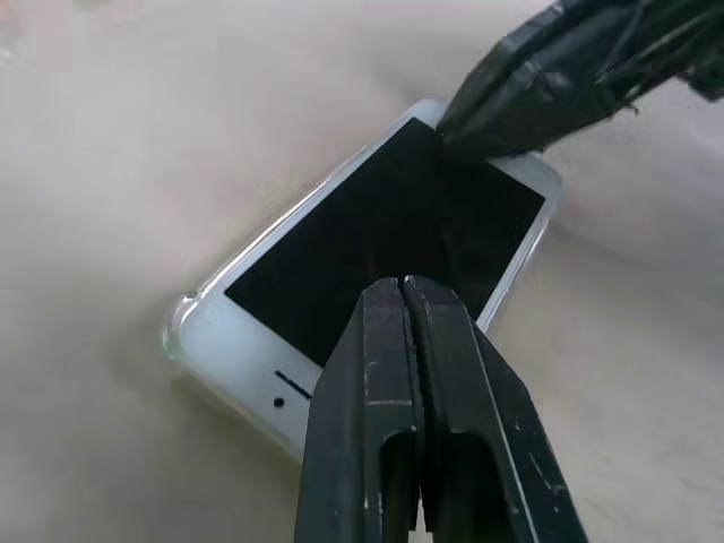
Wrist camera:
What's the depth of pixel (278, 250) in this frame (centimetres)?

That's 11.9 cm.

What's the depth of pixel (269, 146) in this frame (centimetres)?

That's 14.1 cm.

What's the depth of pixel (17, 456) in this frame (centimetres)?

That's 8.1 cm.

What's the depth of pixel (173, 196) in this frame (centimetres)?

That's 12.3 cm.

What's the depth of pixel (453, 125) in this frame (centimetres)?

That's 14.4 cm.

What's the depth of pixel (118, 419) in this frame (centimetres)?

That's 8.9 cm.

